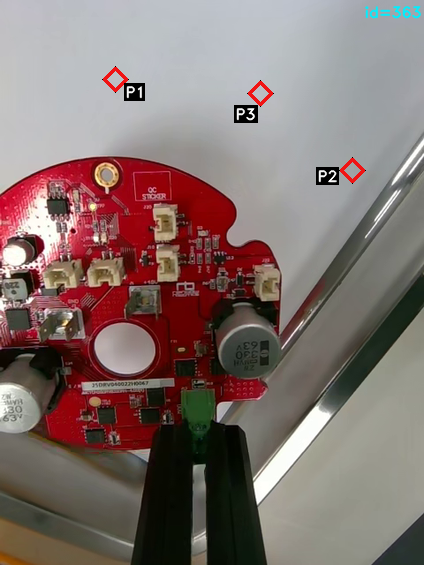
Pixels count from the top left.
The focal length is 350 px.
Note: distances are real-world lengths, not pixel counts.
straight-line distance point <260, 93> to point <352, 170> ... 1.8 in
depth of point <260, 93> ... 4.9 in
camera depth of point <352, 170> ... 5.3 in
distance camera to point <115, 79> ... 4.6 in
